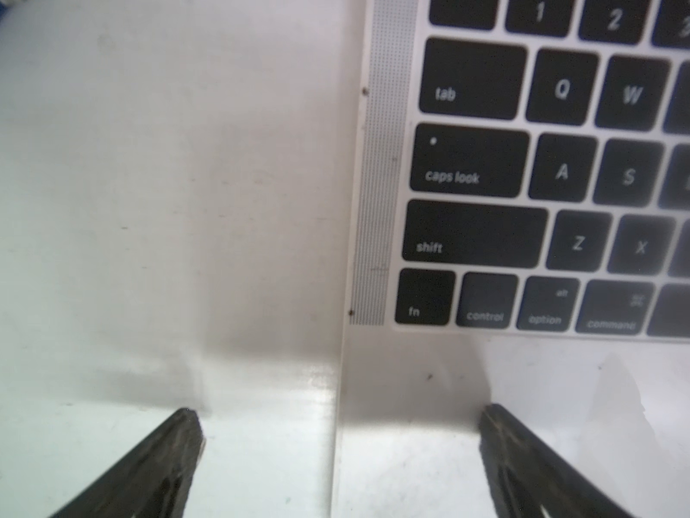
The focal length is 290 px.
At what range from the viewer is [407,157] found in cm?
8.0

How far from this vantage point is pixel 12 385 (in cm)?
9.9

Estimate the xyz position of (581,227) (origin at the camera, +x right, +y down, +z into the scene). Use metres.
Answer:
(0.068, -0.008, 0.085)

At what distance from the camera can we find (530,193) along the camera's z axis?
3.23 inches

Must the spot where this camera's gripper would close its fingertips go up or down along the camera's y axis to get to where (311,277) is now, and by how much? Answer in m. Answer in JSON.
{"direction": "up", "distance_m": 0.044}

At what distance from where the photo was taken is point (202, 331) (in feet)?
0.32

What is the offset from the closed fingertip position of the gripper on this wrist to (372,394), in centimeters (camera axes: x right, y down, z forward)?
(1.1, -0.6, 0.4)

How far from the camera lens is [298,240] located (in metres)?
0.09

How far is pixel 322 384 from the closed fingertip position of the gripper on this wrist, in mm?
12

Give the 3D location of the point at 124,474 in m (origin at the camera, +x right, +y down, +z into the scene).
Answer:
(-0.050, 0.046, 0.066)

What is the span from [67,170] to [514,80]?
125 millimetres

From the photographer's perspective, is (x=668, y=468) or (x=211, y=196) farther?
(x=668, y=468)

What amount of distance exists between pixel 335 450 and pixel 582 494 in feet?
0.23

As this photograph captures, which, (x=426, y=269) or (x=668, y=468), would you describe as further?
(x=668, y=468)

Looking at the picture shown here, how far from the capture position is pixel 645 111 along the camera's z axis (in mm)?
77

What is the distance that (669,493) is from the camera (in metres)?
0.11

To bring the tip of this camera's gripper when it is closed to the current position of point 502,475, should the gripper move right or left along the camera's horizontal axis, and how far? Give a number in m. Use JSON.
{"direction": "right", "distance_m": 0.047}

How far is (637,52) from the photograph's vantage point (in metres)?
0.07

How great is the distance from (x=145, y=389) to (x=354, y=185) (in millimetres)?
97

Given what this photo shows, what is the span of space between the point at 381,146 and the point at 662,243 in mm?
87

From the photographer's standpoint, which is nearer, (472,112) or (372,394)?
(472,112)

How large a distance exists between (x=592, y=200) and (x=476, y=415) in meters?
0.07

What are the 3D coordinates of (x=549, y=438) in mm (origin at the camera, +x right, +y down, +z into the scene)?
(73, 60, 105)

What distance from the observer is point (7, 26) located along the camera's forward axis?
0.07 meters

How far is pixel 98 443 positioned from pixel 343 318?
0.334 ft
